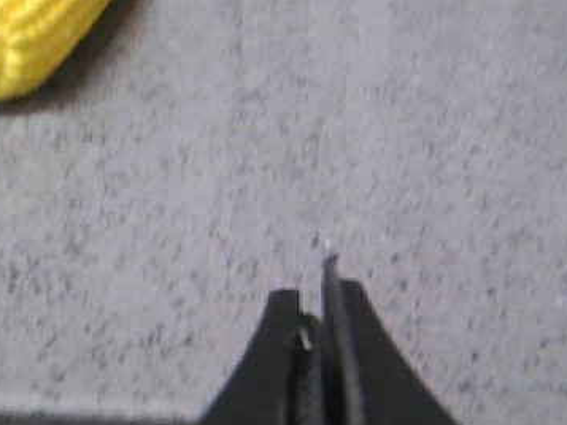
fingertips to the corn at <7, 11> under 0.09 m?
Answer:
no
